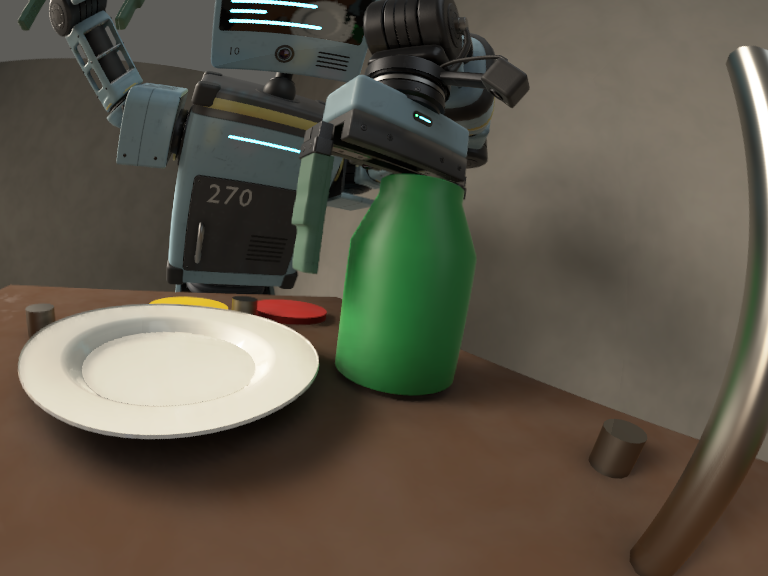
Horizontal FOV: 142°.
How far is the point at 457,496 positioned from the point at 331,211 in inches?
57.82

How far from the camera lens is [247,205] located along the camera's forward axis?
58.3 cm

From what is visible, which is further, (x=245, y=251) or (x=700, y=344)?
(x=245, y=251)

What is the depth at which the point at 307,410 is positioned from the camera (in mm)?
157

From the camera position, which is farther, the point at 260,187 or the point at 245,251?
the point at 245,251

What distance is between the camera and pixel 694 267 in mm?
375

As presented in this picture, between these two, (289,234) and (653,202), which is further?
(289,234)

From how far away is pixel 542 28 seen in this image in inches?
23.02

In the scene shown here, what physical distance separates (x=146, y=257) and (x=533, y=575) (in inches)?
121.77

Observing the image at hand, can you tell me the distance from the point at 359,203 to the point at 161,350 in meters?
0.616

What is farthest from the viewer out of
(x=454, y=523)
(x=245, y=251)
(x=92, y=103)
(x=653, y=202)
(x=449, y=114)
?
(x=92, y=103)

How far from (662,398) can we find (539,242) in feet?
1.483

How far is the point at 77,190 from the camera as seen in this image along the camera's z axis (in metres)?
1.657

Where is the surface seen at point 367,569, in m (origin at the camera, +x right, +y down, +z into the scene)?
(-0.005, 0.084, 0.065)

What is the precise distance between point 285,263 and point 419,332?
0.625 meters

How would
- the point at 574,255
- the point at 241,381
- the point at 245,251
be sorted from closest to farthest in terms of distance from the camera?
the point at 241,381 → the point at 574,255 → the point at 245,251

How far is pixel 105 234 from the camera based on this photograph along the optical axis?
1.922 meters

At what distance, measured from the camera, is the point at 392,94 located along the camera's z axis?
0.584 feet

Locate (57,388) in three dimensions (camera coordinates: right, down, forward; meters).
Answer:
(-0.147, 0.045, 0.077)

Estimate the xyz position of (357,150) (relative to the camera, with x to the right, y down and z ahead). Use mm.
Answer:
(-18, -94, 197)

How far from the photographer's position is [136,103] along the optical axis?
1.109 ft

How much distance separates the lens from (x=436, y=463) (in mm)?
125

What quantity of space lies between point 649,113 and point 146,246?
10.628 feet
